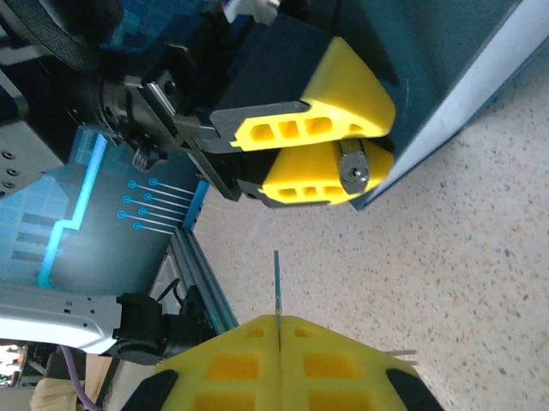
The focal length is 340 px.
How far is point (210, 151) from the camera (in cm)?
15.2
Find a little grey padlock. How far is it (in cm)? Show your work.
Pixel: (353, 169)
Opposite edges: (340, 166), (368, 166)
Apparent span = 368 - 340 = 28 px
Actual span: about 1.2 cm
Depth = focal length * actual span / apparent span = 340 * 1.2 / 28 = 14.6 cm
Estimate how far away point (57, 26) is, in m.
0.154
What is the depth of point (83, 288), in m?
0.763
